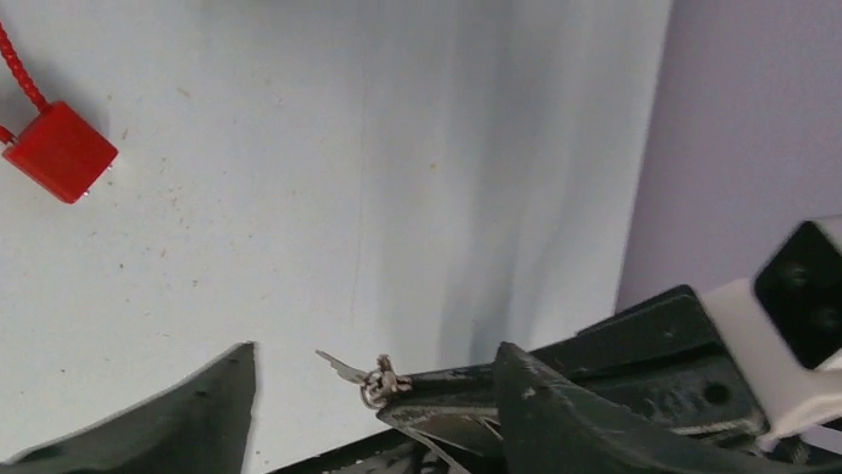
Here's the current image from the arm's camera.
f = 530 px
the red plastic block offset from gripper (L/R) (centimetres; use signs: + is right) = -13.6
the red plastic block forward distance from tips along the gripper's axis (centimetres) = 10.8
